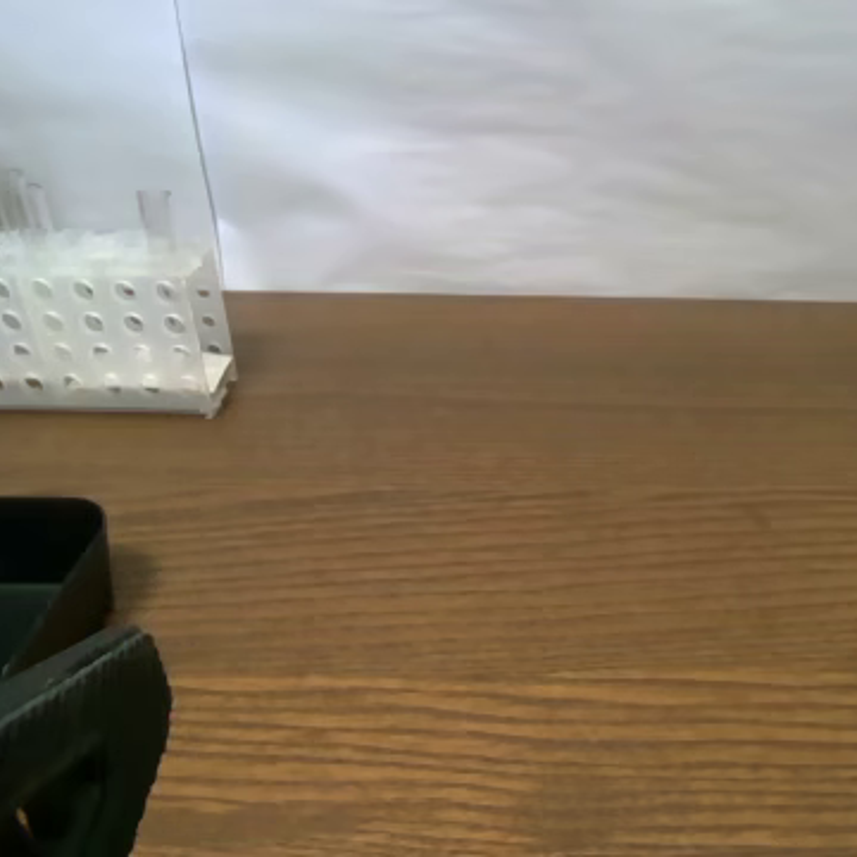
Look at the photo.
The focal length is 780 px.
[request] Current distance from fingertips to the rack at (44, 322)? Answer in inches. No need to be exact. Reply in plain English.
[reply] The separation between the fingertips and the rack at (44, 322) measures 17 in.
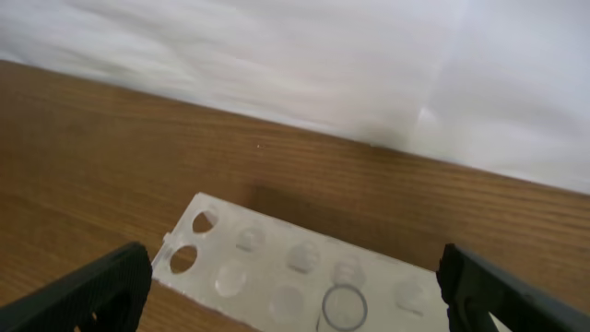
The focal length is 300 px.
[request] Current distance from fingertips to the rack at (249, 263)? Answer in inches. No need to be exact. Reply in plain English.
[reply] The separation between the fingertips and the rack measures 3 in.
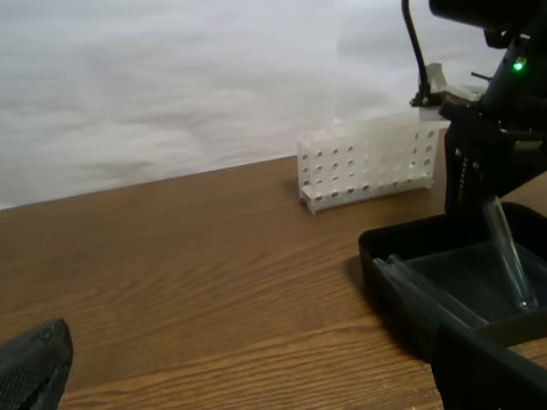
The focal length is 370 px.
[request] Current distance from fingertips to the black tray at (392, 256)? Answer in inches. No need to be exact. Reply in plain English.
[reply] The separation between the fingertips and the black tray measures 12 in.
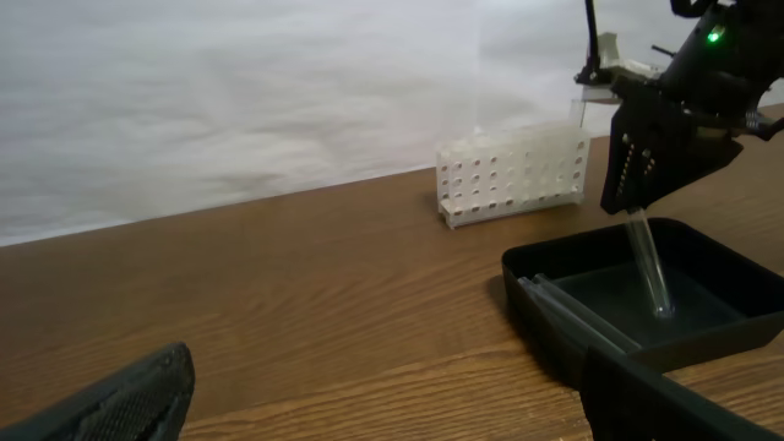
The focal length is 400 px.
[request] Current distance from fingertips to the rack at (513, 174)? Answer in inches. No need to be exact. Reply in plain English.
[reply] The separation between the fingertips and the rack measures 17 in.
